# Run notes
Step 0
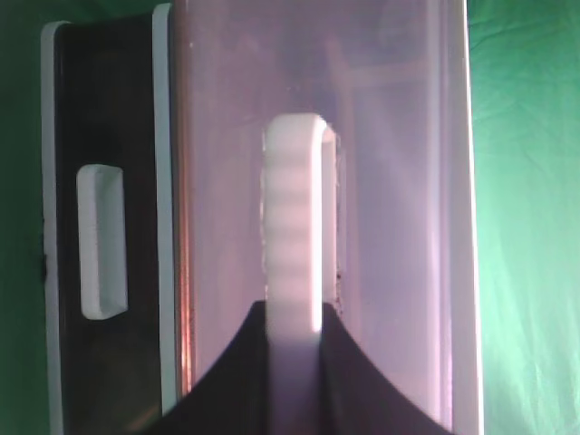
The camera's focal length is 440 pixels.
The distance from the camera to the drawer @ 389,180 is 264mm.
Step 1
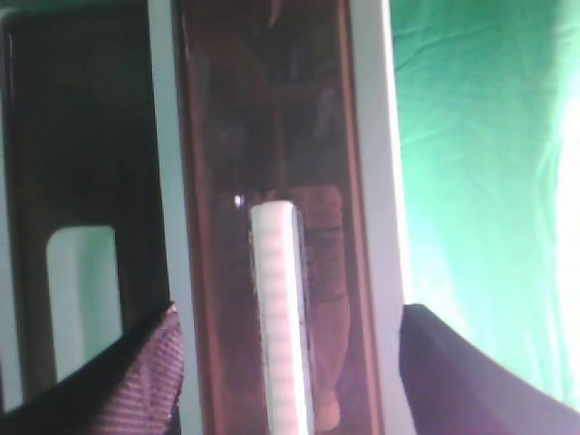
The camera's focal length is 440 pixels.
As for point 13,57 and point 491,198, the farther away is point 491,198.
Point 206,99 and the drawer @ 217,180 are 38mm apart.
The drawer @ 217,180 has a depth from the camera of 205mm.
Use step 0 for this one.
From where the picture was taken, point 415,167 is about 260mm away.
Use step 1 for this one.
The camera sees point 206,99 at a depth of 206mm.
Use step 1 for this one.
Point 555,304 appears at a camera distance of 381mm.
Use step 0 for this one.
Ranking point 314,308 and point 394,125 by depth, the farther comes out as point 394,125.
